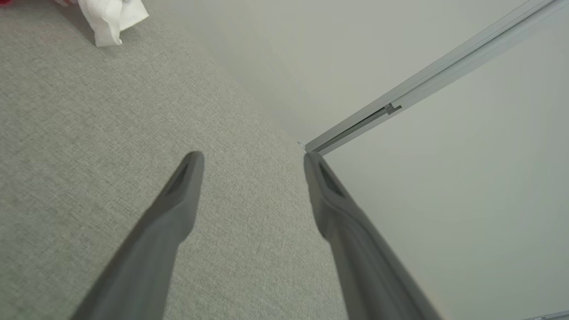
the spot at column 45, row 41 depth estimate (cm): 17.4
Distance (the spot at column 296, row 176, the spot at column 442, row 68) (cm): 48.4
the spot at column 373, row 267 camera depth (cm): 6.6
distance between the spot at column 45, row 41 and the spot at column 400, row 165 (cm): 79.0
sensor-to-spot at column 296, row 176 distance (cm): 36.5
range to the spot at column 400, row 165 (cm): 77.6
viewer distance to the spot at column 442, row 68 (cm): 61.6
